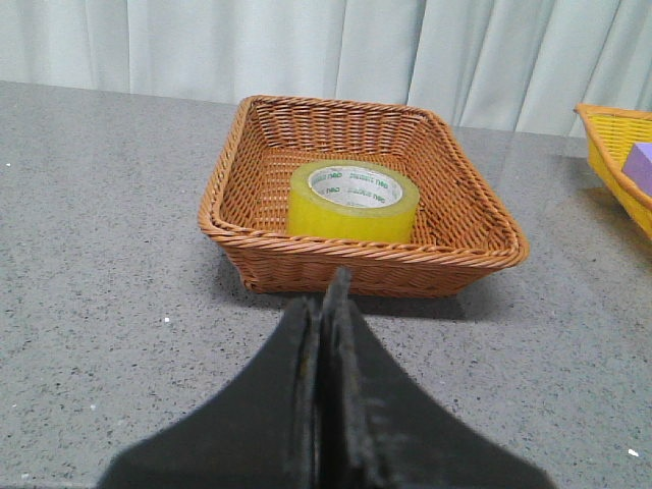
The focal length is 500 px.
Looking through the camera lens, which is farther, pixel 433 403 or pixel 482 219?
pixel 482 219

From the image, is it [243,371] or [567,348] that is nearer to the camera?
[243,371]

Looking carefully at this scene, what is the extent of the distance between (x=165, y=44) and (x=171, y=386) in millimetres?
589

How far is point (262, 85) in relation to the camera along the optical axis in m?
0.787

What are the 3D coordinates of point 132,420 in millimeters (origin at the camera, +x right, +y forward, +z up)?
(-108, 281, -111)

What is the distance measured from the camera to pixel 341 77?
30.55 inches

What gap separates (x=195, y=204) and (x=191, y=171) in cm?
7.8

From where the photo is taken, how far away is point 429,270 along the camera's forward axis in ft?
1.188

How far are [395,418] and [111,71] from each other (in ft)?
2.660

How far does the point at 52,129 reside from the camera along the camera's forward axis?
626 mm

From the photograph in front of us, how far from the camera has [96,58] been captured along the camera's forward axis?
2.463 feet

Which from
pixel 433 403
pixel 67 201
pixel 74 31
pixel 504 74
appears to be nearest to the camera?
pixel 433 403

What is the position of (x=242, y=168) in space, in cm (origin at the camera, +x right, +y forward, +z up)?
(-8.2, 49.0, 5.2)

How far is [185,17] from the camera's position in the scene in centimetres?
72.8

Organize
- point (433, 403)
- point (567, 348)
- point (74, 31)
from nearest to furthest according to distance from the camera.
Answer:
point (433, 403)
point (567, 348)
point (74, 31)

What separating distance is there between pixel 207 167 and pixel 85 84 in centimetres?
33.5

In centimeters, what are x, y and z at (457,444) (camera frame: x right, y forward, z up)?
(1.7, 6.4, -2.8)

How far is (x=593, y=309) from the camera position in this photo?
1.376ft

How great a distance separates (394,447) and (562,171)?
0.710 m

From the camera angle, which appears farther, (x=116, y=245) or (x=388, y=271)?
(x=116, y=245)

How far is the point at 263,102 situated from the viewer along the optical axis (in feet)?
2.005

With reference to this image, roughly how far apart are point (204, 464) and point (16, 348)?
0.322m

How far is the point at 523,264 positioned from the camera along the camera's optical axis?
0.468 metres
